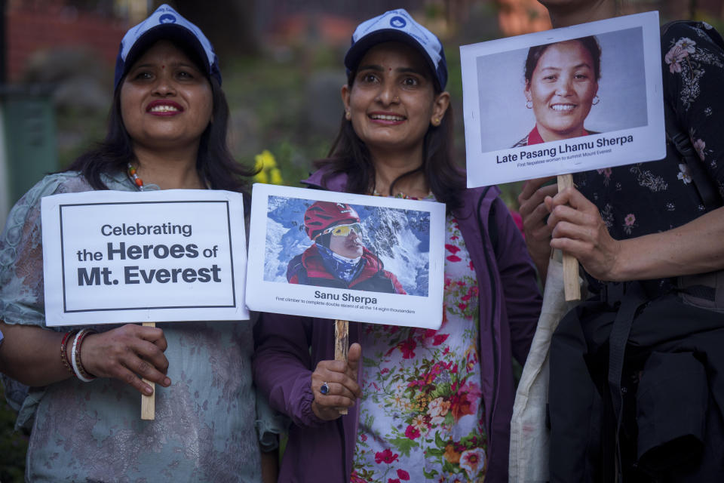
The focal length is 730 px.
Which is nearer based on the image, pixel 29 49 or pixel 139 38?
pixel 139 38

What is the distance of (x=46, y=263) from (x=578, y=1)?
205 centimetres

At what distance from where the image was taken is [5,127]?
726cm

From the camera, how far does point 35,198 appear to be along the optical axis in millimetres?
2609

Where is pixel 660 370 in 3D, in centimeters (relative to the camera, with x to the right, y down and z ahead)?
(89, 39, 218)

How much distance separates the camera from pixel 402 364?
8.88ft

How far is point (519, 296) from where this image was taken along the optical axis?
9.70 ft

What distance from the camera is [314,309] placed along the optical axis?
8.43 feet

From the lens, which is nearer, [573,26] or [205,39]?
[573,26]

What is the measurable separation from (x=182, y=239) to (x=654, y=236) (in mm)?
1614

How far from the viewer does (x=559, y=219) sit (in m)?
2.41

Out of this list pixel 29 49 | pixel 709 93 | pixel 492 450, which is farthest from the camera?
pixel 29 49

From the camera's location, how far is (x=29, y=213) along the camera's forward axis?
2.60 meters

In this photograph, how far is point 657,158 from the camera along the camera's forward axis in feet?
7.59

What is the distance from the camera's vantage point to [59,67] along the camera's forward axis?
43.6 feet

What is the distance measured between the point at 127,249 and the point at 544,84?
158 cm

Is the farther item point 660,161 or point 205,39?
point 205,39

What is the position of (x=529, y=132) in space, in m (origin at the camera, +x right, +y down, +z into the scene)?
(0.58, -0.38, 2.52)

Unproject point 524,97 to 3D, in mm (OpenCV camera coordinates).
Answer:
(566, -501, 2531)

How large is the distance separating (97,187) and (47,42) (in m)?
12.7

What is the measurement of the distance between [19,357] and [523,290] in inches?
74.4

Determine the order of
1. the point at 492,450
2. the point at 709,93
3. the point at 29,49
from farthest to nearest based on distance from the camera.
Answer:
the point at 29,49 > the point at 492,450 > the point at 709,93

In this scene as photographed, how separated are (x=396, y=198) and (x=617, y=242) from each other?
2.64 ft
